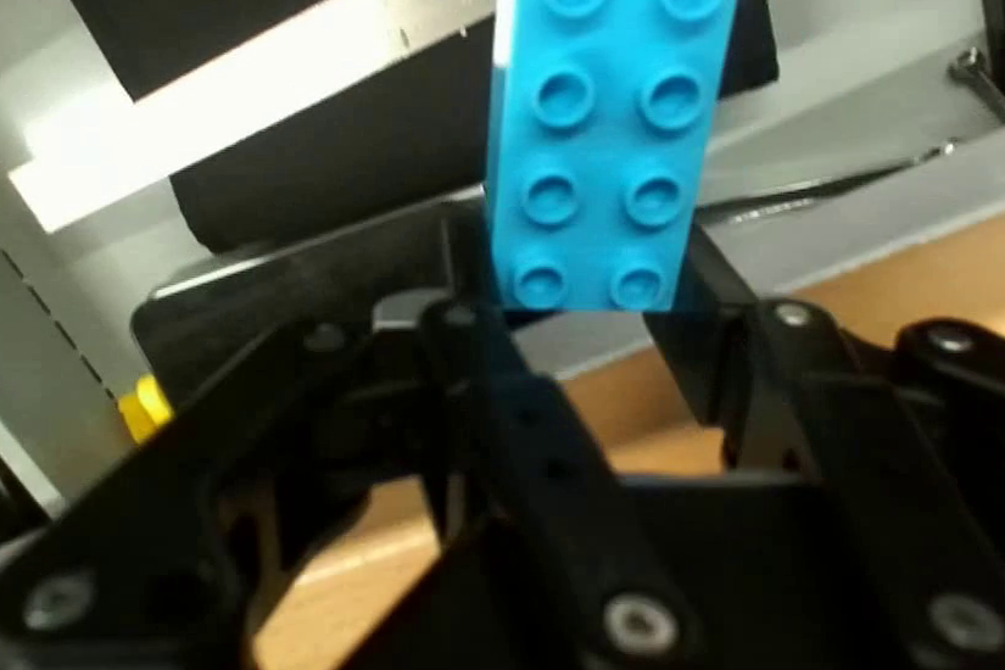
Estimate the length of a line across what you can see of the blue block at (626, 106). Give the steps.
Actual span ~ 3.4 cm
Opposite edges: (492, 91), (711, 116)
Apparent span = sqrt((711 - 492)**2 + (116 - 91)**2) = 220 px
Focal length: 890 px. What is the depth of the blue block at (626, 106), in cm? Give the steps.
Depth = focal length * actual span / apparent span = 890 * 3.4 / 220 = 13.8 cm
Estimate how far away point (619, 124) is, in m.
0.142
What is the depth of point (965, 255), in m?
0.152
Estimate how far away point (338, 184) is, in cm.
34.9
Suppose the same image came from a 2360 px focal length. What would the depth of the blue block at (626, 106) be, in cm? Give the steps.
Depth = focal length * actual span / apparent span = 2360 * 3.4 / 220 = 36.5 cm
